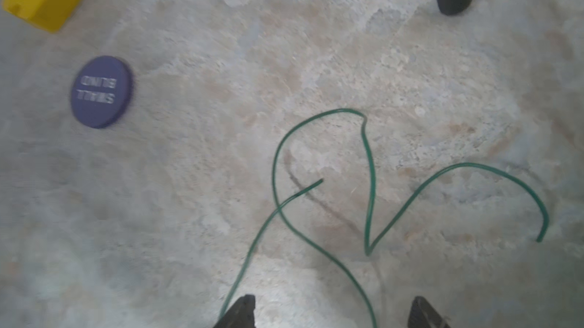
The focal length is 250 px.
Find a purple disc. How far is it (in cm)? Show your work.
Pixel: (102, 89)
Edges: (88, 126), (114, 57)
Size in the image = √((114 - 88)² + (126 - 57)²) = 74 px
Actual size ≈ 4.9 cm
Distance from the camera = focal length · actual size / size in the image = 250 · 4.9 / 74 = 16.6 cm
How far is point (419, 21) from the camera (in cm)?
14.4
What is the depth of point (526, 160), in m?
0.124
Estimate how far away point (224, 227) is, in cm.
14.7
